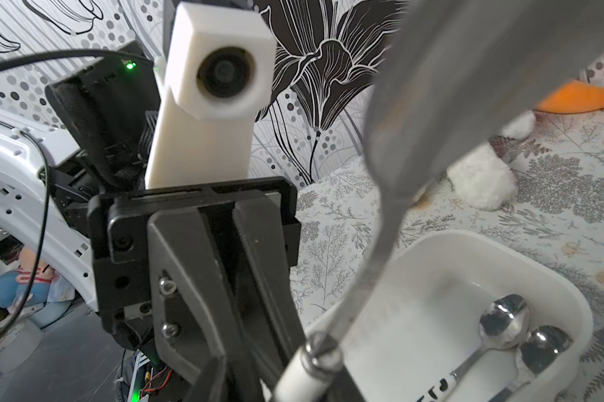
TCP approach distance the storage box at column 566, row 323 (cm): 13.5
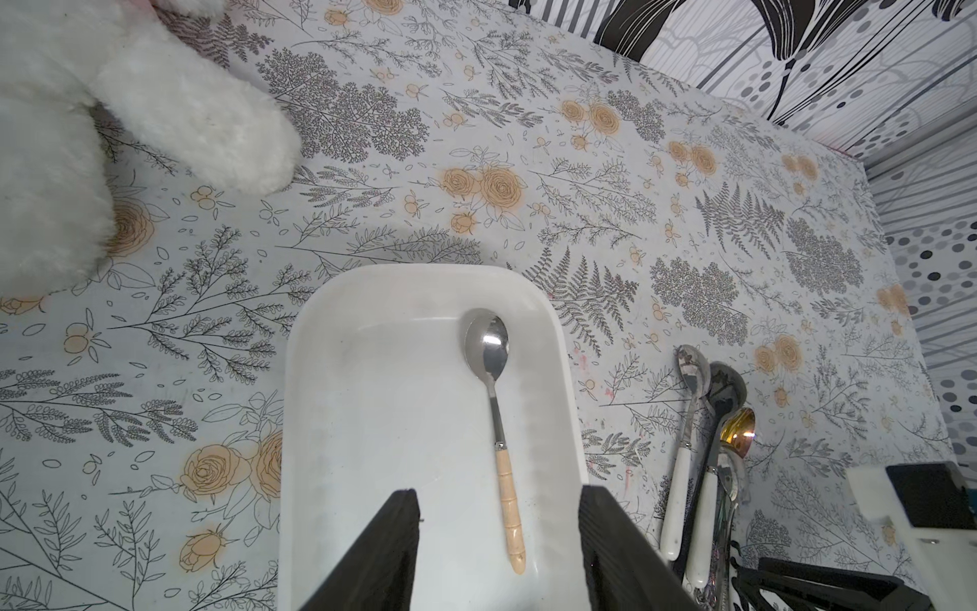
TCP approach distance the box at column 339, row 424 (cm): 10.8
